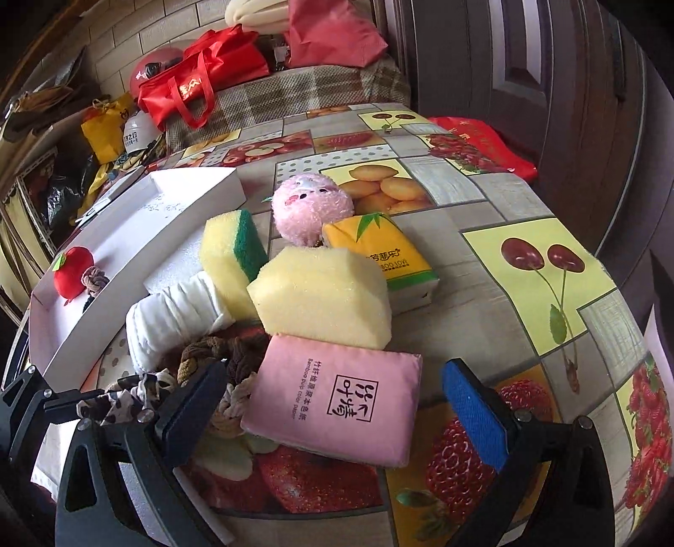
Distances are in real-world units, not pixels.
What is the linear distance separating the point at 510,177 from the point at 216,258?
30.9 centimetres

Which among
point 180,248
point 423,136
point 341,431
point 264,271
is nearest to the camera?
point 341,431

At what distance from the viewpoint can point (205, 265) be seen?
136mm

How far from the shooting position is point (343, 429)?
0.09 metres

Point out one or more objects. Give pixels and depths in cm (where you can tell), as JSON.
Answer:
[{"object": "red plush apple", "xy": [74, 272]}, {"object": "yellow sponge block", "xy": [324, 295], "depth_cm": 9.8}, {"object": "flat pink tissue pack", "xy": [337, 400], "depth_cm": 9.7}, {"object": "white shallow tray", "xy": [127, 236], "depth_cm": 27.7}]

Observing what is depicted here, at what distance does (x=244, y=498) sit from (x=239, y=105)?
2.664 feet

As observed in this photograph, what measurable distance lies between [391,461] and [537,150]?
657 millimetres

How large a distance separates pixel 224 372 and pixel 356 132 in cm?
41.5

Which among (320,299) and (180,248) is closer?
(320,299)

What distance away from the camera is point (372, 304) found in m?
0.10

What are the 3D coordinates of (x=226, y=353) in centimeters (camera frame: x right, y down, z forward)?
(-6.0, 3.8, 13.2)

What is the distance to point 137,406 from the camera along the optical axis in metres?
0.09

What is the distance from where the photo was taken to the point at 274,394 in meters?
0.10

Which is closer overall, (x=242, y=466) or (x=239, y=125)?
(x=242, y=466)

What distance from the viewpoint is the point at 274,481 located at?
9.8 cm

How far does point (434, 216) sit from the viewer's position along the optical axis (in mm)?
210

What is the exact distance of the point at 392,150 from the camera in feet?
1.02

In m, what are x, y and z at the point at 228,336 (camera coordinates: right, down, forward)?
(-0.068, 0.033, 0.157)
